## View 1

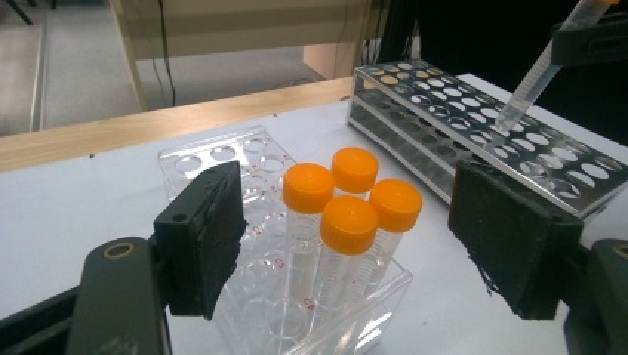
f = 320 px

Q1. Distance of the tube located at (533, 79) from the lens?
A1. 9.3 inches

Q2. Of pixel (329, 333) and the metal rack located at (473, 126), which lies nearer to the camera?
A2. pixel (329, 333)

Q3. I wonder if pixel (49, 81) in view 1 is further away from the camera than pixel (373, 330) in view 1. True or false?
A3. true

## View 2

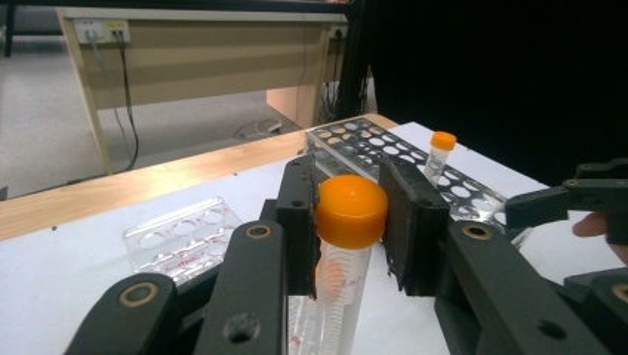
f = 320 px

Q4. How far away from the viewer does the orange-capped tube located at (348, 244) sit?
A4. 3.7 inches

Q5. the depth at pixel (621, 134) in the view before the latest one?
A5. 34.8 inches

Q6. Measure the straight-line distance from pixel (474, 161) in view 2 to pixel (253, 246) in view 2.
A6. 21.5 inches

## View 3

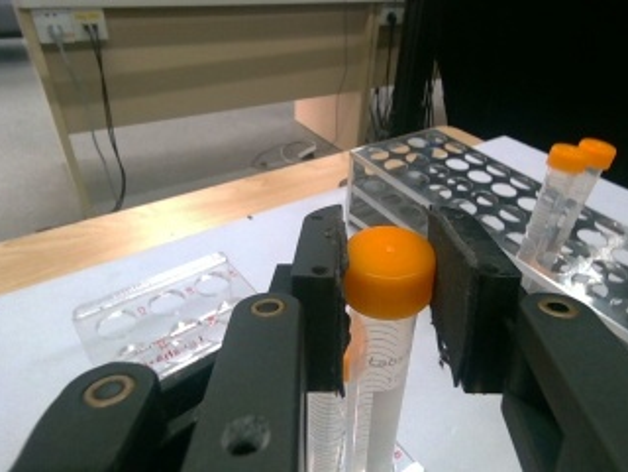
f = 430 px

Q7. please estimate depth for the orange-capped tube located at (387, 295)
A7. 3.8 inches

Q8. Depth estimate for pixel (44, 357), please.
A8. 10.7 inches

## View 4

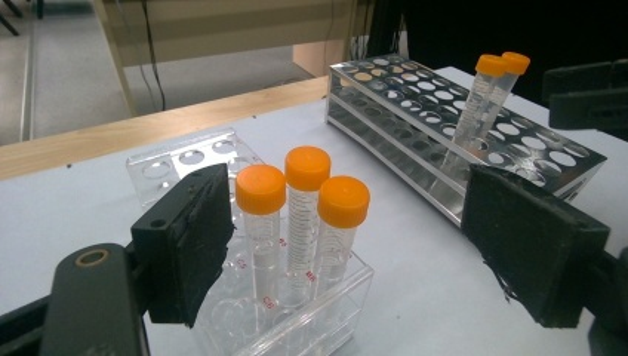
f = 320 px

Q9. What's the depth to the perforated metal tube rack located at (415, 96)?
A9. 12.1 inches

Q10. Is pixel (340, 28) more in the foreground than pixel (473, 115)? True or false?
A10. false

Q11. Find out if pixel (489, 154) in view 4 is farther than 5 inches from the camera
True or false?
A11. true

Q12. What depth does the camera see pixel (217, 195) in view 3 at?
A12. 18.4 inches

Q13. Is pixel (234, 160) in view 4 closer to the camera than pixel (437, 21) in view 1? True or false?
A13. true

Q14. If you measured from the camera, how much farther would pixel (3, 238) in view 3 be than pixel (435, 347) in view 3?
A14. 49.5 inches

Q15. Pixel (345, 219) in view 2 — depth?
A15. 3.6 inches

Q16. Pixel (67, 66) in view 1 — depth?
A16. 80.4 inches

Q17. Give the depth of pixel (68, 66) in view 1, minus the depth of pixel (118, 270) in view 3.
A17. 67.2 inches

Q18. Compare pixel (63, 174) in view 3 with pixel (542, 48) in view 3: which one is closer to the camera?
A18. pixel (542, 48) in view 3

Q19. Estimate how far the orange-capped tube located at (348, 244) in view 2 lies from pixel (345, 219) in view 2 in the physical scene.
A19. 0.3 inches

